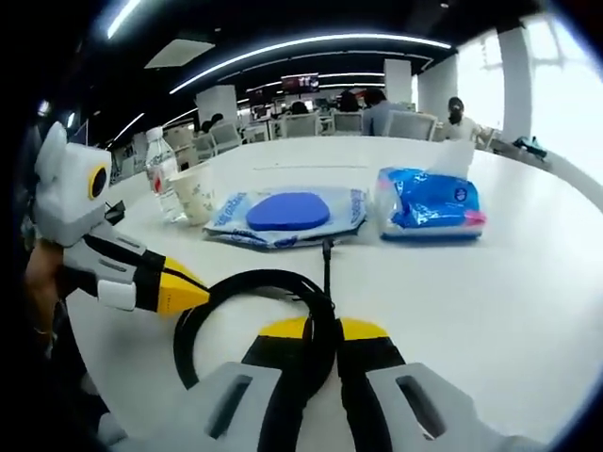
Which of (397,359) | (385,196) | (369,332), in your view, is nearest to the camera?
(397,359)

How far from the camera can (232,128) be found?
2656 mm

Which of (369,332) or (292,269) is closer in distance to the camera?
(369,332)

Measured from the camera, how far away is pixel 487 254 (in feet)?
0.572

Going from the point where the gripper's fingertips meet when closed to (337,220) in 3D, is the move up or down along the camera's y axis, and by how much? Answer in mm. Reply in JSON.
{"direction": "up", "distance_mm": 67}

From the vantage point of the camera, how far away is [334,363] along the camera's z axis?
0.348 ft

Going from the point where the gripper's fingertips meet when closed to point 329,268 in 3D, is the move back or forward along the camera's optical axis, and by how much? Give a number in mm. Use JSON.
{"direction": "forward", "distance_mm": 58}

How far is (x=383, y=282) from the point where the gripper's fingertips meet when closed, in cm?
6.2

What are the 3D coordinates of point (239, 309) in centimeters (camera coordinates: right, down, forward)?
(-6.9, 6.8, 15.3)

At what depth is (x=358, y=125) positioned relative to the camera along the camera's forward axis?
241.2 centimetres

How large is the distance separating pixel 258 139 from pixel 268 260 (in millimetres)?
3980

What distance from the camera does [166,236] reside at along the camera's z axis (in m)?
0.265

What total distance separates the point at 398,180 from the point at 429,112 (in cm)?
594.2

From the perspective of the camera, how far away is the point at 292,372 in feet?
0.194

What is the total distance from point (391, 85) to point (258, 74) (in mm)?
3743

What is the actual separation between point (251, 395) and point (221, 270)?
0.173 metres

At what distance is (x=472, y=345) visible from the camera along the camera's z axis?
9.9cm

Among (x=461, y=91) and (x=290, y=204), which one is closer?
(x=290, y=204)

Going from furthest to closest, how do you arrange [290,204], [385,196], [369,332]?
1. [290,204]
2. [385,196]
3. [369,332]

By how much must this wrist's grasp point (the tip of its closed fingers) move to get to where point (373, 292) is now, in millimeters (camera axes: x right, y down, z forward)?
(35, -3, 32)

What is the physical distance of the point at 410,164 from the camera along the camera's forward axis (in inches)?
18.60

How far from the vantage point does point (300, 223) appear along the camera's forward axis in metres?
0.234

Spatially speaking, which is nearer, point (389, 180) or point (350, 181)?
point (389, 180)

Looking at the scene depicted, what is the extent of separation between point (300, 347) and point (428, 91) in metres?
6.382

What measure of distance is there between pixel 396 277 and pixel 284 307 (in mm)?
103

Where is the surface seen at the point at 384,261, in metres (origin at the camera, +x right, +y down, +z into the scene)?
(0.065, 0.031, 0.190)

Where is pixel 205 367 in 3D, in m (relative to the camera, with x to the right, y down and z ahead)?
(-0.085, 0.102, 0.104)
